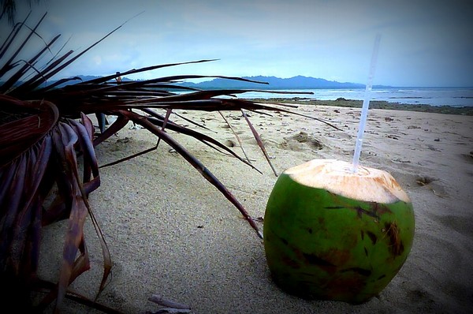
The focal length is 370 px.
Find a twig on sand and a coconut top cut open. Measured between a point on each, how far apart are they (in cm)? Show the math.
Twig on sand: at (169, 304), depth ≈ 42.6 cm
Coconut top cut open: at (348, 180), depth ≈ 42.5 cm
Difference in the image plane ≈ 25.3 cm
Depth difference = 42.6 − 42.5 = 0.1 cm
Straight-line distance = √(difference in the image plane² + depth difference²) = √(25.3² + 0.1²) = 25.3 cm
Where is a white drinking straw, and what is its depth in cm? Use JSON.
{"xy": [366, 105], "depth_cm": 43.8}
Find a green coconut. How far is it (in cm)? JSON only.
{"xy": [336, 230], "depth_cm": 39.8}
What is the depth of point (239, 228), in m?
0.586
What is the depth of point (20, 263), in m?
0.381
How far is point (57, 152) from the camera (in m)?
0.443
